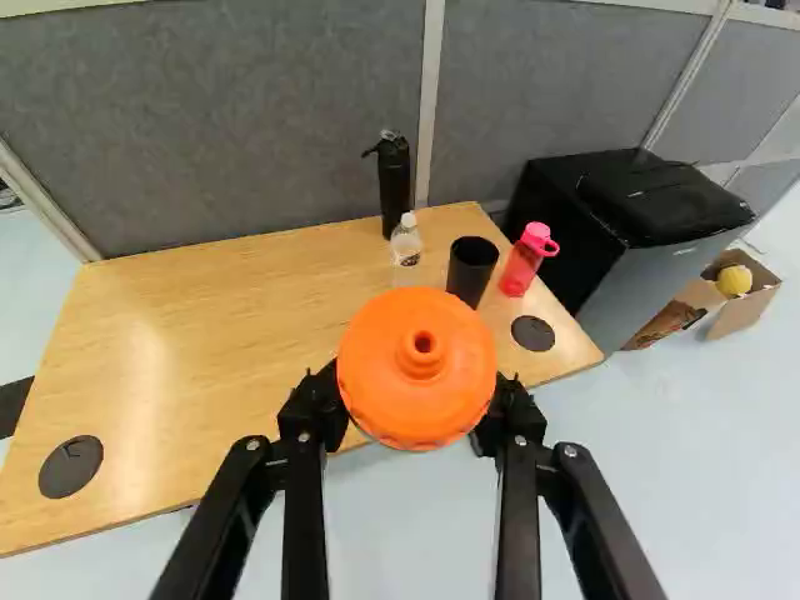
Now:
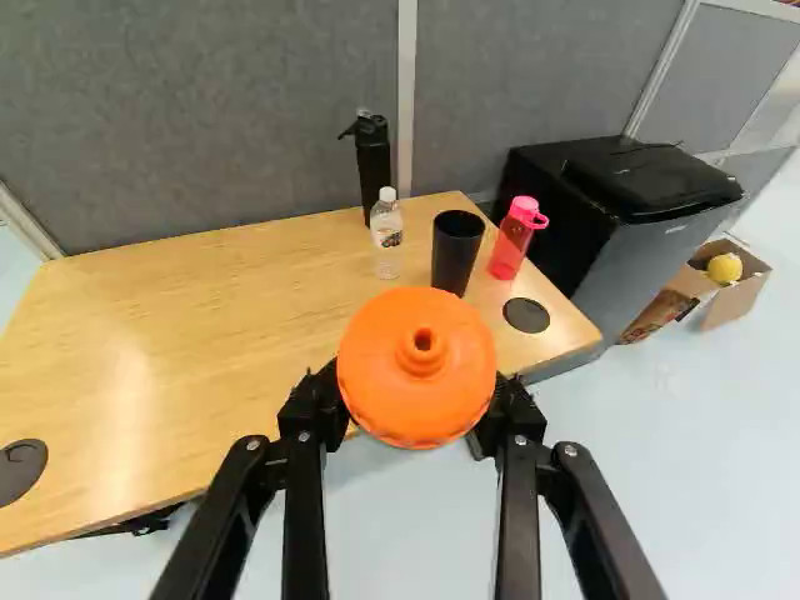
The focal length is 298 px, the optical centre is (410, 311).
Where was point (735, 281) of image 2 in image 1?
[744, 294]
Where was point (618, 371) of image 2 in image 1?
[621, 378]
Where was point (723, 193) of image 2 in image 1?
[733, 218]
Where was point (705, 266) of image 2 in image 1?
[716, 277]
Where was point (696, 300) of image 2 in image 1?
[704, 311]
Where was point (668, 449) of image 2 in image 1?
[664, 455]
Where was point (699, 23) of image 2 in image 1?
[725, 38]
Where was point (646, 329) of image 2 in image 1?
[652, 337]
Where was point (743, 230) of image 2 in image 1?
[758, 237]
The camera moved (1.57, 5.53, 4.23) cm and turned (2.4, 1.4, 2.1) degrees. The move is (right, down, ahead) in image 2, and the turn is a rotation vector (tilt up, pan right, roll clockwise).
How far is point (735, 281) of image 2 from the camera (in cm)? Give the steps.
Same point in image 1: (744, 294)
Lens distortion: too large to triangulate
Depth ≈ 128.3 cm
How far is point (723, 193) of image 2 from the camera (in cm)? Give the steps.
Same point in image 1: (733, 218)
Lens distortion: too large to triangulate
Depth ≈ 68.2 cm
